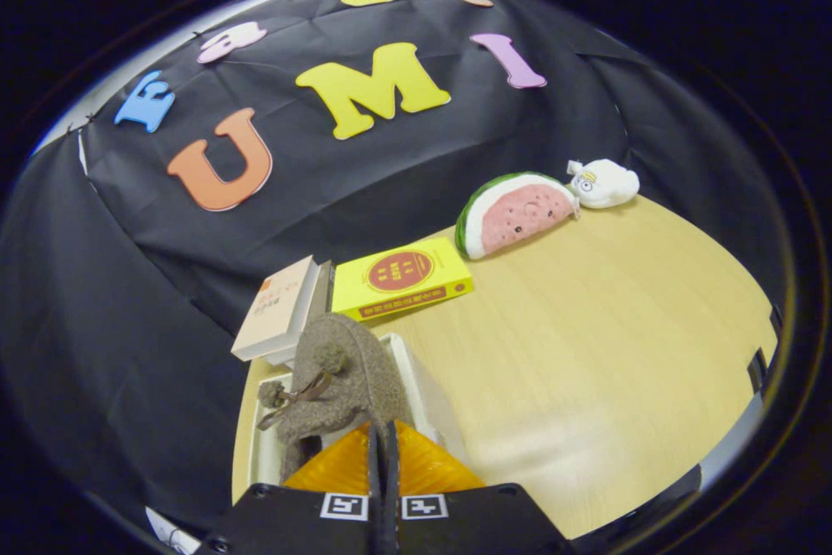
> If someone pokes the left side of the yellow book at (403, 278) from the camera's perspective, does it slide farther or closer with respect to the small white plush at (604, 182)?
closer
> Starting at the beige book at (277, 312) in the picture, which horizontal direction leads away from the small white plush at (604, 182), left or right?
left
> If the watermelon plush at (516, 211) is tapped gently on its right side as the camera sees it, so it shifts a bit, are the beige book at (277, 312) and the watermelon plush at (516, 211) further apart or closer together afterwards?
closer together
